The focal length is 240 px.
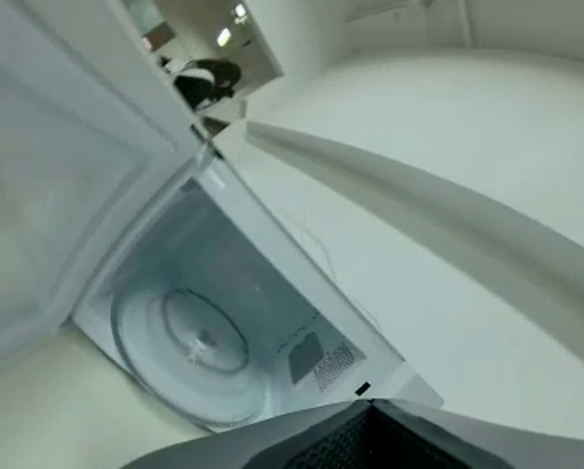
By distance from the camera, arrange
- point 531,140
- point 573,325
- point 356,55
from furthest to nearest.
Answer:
point 356,55, point 531,140, point 573,325

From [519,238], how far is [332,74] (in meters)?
2.697

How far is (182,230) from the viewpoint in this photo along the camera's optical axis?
0.454 metres

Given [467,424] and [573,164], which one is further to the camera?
[573,164]

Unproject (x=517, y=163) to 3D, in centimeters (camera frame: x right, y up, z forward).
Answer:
(65.1, 25.5, 52.6)

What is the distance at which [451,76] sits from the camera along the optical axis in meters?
1.178

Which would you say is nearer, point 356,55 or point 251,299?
point 251,299

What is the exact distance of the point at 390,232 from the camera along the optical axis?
82.6cm

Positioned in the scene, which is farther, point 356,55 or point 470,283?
point 356,55

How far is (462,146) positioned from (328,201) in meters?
0.639

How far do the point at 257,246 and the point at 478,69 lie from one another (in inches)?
69.99

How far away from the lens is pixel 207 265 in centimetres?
48.0

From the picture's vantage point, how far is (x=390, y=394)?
243mm

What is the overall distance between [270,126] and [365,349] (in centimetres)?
218.1

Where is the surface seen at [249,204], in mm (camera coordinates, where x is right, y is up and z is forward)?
(-42, 29, 249)

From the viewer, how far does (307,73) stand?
289.4 centimetres

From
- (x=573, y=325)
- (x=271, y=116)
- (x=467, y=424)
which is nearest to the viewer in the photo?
(x=467, y=424)

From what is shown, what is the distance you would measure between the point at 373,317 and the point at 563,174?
72.3 centimetres

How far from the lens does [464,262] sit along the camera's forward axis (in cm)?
58.7

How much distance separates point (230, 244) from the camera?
0.483m

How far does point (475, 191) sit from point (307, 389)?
0.645m

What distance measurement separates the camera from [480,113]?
0.786 meters

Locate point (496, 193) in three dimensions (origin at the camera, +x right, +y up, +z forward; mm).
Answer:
(530, 135, 501)
